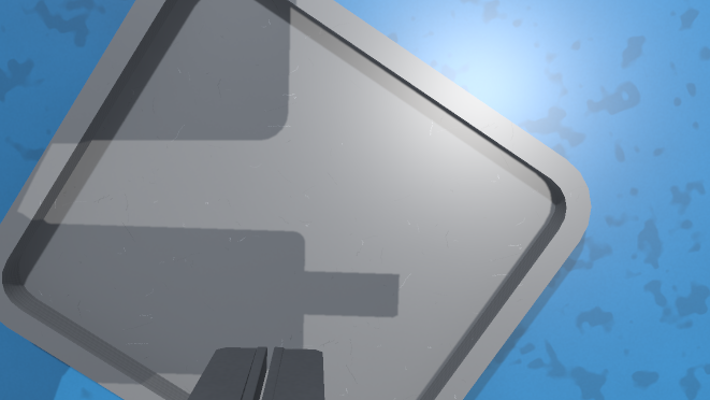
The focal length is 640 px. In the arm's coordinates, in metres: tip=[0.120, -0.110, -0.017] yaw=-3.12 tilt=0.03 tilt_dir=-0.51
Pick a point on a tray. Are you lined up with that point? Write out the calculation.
Tray: at (278, 202)
Where the gripper would land: (308, 235)
Error right in the image ≈ -0.009 m
Error up in the image ≈ 0.009 m
Image right, in the arm's axes = (cos(yaw), sin(yaw)) = (cos(-3.12), sin(-3.12)) = (-1.000, -0.022)
Image up, in the arm's axes = (-sin(yaw), cos(yaw)) = (0.022, -1.000)
Move = error right × image right + error up × image up = -0.009 × (-1.000, -0.022) + 0.009 × (0.022, -1.000) = (0.009, -0.009) m
Target = tip + move = (0.120, -0.110) + (0.009, -0.009) = (0.129, -0.119) m
Distance to move = √(0.009² + (-0.009)²) = 0.013 m
Lined up (within 0.02 m)? 0.013 < 0.02, so yes
